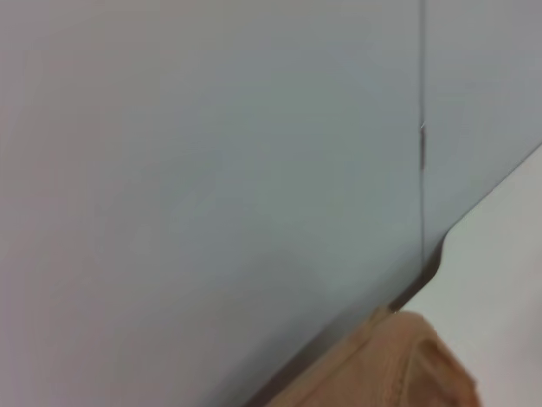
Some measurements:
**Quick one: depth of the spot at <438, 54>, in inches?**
I'd estimate 14.6 inches.

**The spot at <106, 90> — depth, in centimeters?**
I'd estimate 24.3 centimeters.

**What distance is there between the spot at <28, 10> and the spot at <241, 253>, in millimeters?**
My estimate is 194 millimeters.

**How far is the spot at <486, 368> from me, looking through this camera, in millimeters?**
That's 423 millimeters.

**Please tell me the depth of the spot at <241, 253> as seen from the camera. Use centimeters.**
It's roughly 35.1 centimeters from the lens.

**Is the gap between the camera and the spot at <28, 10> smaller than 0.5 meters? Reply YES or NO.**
YES.

